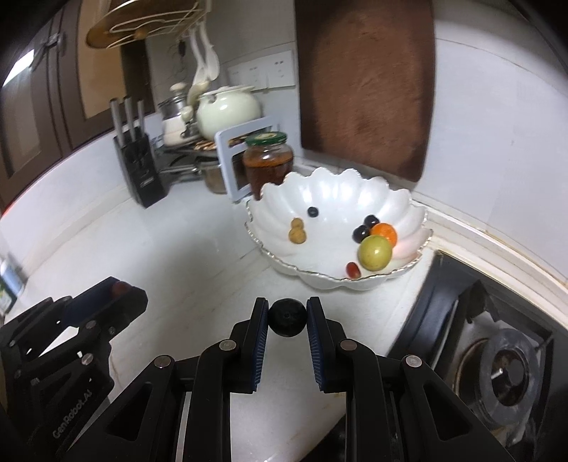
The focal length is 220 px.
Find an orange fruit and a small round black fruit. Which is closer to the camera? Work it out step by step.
Orange fruit: pixel (385, 232), depth ≈ 29.9 cm
Small round black fruit: pixel (287, 317), depth ≈ 11.3 cm
Compare the depths: 11.3 < 29.9
Closer: small round black fruit
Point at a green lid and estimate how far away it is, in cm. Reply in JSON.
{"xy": [266, 139], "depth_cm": 36.6}
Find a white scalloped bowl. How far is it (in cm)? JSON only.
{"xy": [355, 192], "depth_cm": 40.9}
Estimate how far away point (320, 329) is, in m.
0.09
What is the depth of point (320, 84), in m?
0.33
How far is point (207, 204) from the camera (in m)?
0.50
